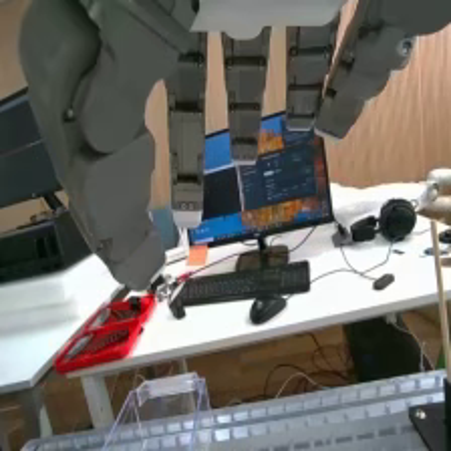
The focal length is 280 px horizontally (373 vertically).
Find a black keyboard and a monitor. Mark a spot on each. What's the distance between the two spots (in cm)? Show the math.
Black keyboard: pixel (292, 278), depth ≈ 82.4 cm
Monitor: pixel (27, 172), depth ≈ 115.0 cm
Gap across the image ≈ 107.8 cm
Depth gap = 115.0 − 82.4 = 32.6 cm
Straight-line distance = √(gap across the image² + depth gap²) = √(107.8² + 32.6²) = 112.6 cm
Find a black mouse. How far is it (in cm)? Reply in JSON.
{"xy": [264, 309], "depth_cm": 69.6}
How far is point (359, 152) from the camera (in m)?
2.39
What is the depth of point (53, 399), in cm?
198.5
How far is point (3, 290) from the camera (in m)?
1.01
